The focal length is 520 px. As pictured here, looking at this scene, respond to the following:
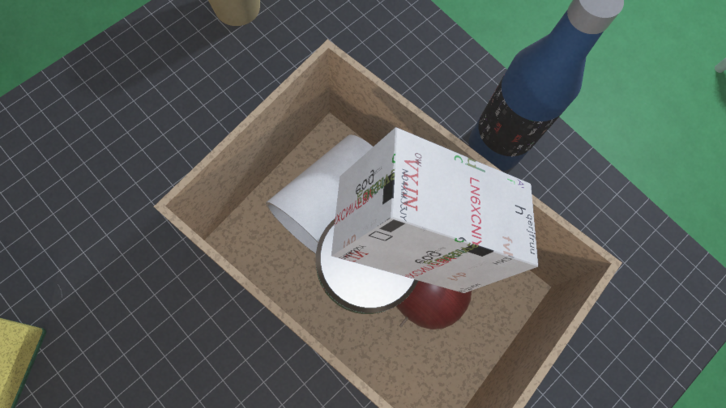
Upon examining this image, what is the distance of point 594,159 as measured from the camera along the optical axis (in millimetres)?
559

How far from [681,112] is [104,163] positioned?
157.7 cm

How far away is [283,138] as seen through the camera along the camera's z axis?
49.9 centimetres

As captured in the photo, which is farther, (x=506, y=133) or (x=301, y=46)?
(x=301, y=46)

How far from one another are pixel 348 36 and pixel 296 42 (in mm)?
58

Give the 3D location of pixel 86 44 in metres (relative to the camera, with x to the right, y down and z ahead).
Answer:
(-0.303, -0.174, 0.570)

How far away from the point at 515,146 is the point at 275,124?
223mm

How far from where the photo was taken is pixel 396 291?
1.322 feet

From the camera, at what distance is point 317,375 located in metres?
0.477

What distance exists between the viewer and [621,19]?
5.323 feet

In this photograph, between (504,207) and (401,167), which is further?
(504,207)

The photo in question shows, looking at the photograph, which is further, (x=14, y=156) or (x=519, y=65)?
(x=14, y=156)

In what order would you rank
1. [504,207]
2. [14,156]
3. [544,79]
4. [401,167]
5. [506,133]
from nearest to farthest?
[401,167] → [504,207] → [544,79] → [506,133] → [14,156]

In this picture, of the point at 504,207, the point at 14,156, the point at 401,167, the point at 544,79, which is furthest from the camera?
the point at 14,156

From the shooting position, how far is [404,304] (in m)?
0.445

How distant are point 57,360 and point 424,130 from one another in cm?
38.7

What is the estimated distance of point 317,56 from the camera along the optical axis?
0.442 metres

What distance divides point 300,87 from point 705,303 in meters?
0.447

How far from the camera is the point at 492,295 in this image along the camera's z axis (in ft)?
1.655

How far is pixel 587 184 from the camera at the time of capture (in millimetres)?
549

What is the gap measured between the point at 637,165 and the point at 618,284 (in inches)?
43.38

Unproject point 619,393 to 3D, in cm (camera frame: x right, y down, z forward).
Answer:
(24.0, 17.7, 48.6)

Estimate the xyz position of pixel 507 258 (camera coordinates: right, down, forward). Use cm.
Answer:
(9.7, 3.7, 34.9)
